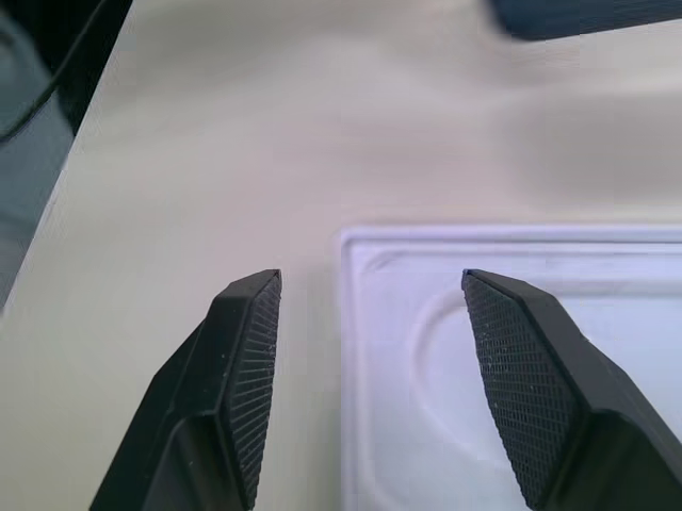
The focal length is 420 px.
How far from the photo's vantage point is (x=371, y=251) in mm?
159

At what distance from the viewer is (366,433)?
0.122 m

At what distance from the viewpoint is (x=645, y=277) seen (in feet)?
0.505

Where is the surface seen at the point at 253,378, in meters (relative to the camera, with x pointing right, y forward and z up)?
(-0.014, 0.070, -0.021)

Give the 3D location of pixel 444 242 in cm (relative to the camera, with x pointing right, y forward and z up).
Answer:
(4.2, 16.2, 0.5)

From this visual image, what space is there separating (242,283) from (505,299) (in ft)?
0.171

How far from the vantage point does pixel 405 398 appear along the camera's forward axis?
129 millimetres

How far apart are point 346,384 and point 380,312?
0.028 m

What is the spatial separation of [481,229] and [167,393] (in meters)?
0.136

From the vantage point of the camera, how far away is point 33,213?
18.5 centimetres

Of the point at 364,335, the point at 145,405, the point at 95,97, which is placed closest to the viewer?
the point at 145,405

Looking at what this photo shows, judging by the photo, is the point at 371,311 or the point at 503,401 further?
the point at 371,311

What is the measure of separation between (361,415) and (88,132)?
19.0 cm

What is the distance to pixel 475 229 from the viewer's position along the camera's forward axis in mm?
166

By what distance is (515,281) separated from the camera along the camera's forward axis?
0.282 ft

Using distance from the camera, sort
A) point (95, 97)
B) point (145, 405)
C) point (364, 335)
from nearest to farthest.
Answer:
point (145, 405), point (364, 335), point (95, 97)

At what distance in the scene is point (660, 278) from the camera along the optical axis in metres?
0.154

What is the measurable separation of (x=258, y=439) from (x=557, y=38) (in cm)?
27.1

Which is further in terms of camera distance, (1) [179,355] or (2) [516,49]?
(2) [516,49]

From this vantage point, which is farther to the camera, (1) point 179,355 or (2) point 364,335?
(2) point 364,335

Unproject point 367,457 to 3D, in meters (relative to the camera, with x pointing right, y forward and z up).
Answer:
(0.009, 0.118, -0.057)

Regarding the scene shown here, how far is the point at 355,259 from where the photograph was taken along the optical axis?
157 mm
